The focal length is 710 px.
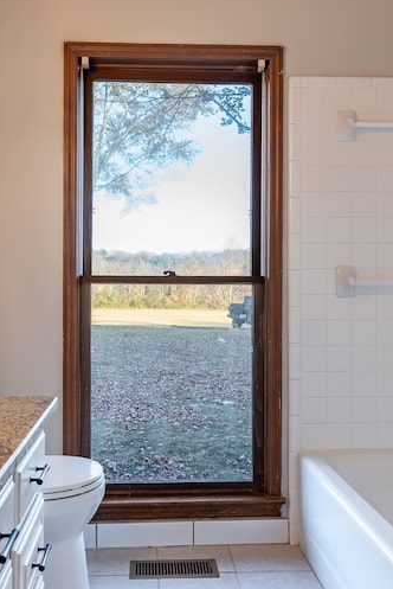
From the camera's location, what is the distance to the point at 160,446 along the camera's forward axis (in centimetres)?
321

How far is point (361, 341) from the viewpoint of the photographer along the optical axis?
309 cm

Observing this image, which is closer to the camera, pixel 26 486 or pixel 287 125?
pixel 26 486

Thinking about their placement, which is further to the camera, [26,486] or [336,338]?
[336,338]

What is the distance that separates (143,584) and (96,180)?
5.66 ft

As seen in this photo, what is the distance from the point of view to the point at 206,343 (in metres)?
3.23

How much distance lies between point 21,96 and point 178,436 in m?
1.63

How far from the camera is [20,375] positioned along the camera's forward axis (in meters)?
3.08

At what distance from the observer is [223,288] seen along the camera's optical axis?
127 inches

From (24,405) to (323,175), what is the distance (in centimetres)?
177

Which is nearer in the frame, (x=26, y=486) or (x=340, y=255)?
(x=26, y=486)

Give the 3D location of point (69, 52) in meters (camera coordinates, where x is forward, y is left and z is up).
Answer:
(3.10, 0.54, 1.02)

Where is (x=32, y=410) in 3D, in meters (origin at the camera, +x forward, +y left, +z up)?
(1.83, 0.42, -0.30)

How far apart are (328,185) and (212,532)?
1618 mm

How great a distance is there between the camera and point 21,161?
122 inches

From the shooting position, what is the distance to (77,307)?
3131mm

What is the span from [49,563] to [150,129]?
1.86 meters

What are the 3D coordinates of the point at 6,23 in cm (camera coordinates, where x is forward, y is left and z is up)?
(309, 80, 114)

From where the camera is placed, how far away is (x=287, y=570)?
2832 millimetres

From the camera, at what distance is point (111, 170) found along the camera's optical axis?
10.6 feet

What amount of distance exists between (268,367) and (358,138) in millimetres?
1087
